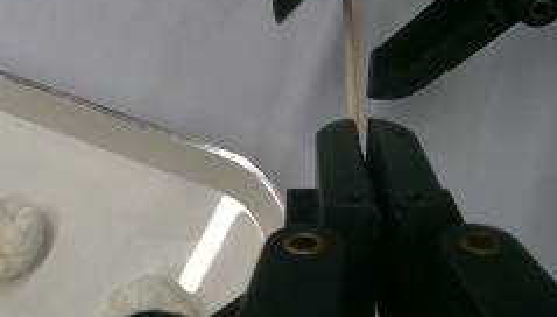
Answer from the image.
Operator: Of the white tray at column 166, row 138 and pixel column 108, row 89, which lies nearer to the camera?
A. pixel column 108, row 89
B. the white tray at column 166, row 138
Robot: B
